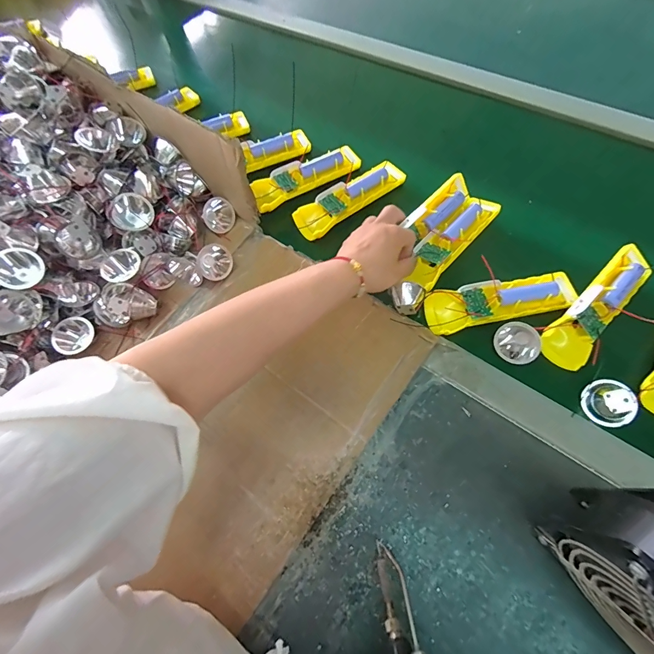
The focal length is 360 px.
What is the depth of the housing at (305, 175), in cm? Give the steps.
Edge pixels: (254, 198), (354, 151)
Physical size ≈ 15.5 cm
Size in the image = √((354 - 254)² + (198 - 151)²) = 110 px
Depth = focal length · physical size / size in the image = 360 · 15.5 / 110 = 50.7 cm
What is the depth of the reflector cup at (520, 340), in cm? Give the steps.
Edge pixels: (492, 343), (541, 343)
Physical size ≈ 5.2 cm
Size in the image = 541 - 492 = 49 px
Depth = focal length · physical size / size in the image = 360 · 5.2 / 49 = 38.2 cm
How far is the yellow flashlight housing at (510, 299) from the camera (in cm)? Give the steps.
Edge pixels: (424, 318), (573, 285)
Physical size ≈ 17.0 cm
Size in the image = √((573 - 424)² + (318 - 285)²) = 153 px
Depth = focal length · physical size / size in the image = 360 · 17.0 / 153 = 40.0 cm
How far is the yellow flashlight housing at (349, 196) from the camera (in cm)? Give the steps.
Edge pixels: (298, 230), (396, 166)
Physical size ≈ 15.7 cm
Size in the image = √((396 - 298)² + (230 - 166)²) = 117 px
Depth = focal length · physical size / size in the image = 360 · 15.7 / 117 = 48.3 cm
